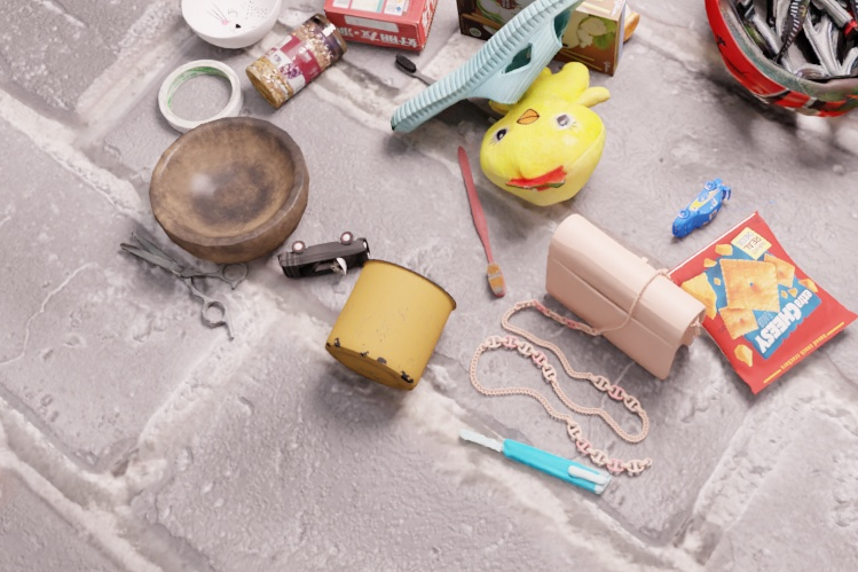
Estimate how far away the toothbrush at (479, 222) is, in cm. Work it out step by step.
Edges: (463, 148), (500, 298)
True span parallel to the image plane ≈ 16.3 cm
Span in the image = √((500 - 463)² + (298 - 148)²) = 154 px
Focal length ≈ 1050 px
Depth = focal length · true span / span in the image = 1050 · 16.3 / 154 = 111.1 cm
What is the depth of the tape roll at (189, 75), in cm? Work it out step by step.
Edges: (157, 96), (242, 96)
True span parallel to the image plane ≈ 9.7 cm
Span in the image = 242 - 157 = 85 px
Depth = focal length · true span / span in the image = 1050 · 9.7 / 85 = 119.8 cm
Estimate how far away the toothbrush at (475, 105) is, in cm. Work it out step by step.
Edges: (394, 56), (497, 118)
True span parallel to the image plane ≈ 13.5 cm
Span in the image = √((497 - 394)² + (118 - 56)²) = 120 px
Depth = focal length · true span / span in the image = 1050 · 13.5 / 120 = 118.1 cm
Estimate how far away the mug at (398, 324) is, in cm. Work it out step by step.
Edges: (416, 272), (364, 377)
True span parallel to the image plane ≈ 11.3 cm
Span in the image = √((416 - 364)² + (377 - 272)²) = 117 px
Depth = focal length · true span / span in the image = 1050 · 11.3 / 117 = 101.4 cm
